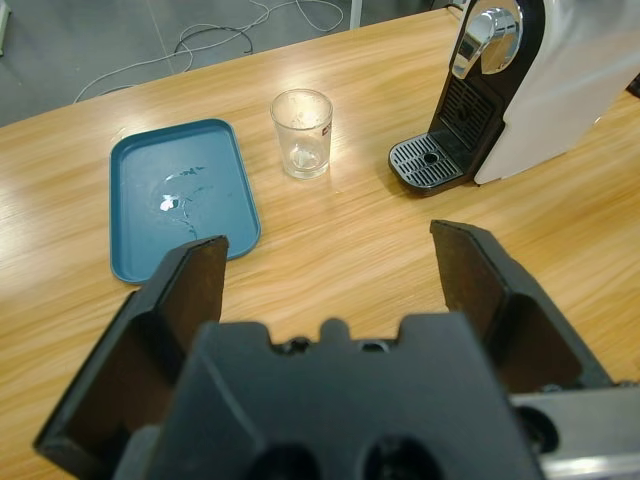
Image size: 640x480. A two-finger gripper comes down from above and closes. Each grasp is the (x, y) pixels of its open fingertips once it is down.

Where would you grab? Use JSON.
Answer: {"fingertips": [[267, 133], [338, 129]]}

